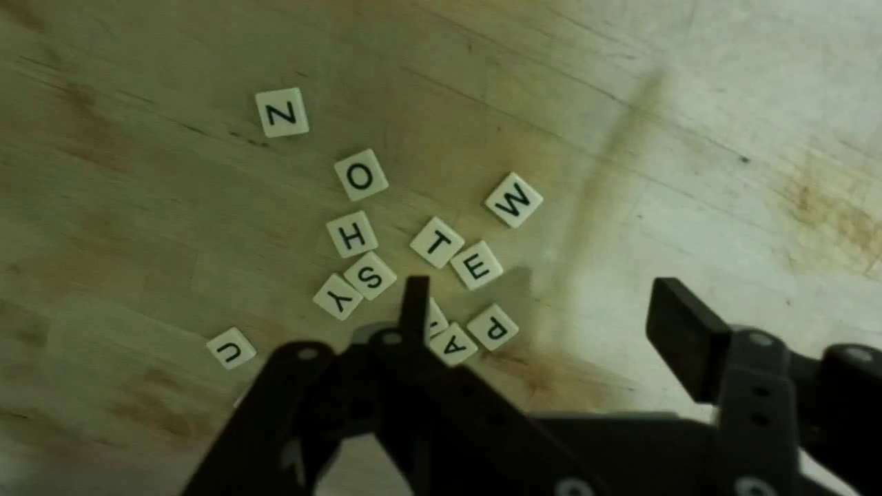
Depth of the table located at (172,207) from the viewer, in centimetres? Around 23.7 cm
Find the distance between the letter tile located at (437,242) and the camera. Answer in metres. Around 0.233 m
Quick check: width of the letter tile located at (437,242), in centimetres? Around 1.9 cm
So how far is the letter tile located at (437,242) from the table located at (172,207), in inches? Around 4.9 in
